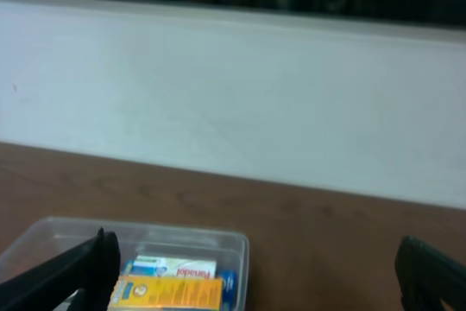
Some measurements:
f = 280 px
**If the end effector should aim straight at the yellow box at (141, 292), what in-plane move is needed?
(A) 14.2 centimetres right; 22.4 centimetres down
(B) 14.2 centimetres left; 22.4 centimetres up
(C) 14.2 centimetres left; 22.4 centimetres down
(D) 14.2 centimetres right; 22.4 centimetres up**
C

**Report the depth value at the yellow box.
(A) 64.3 centimetres
(B) 34.1 centimetres
(C) 18.1 centimetres
(D) 121.4 centimetres**
B

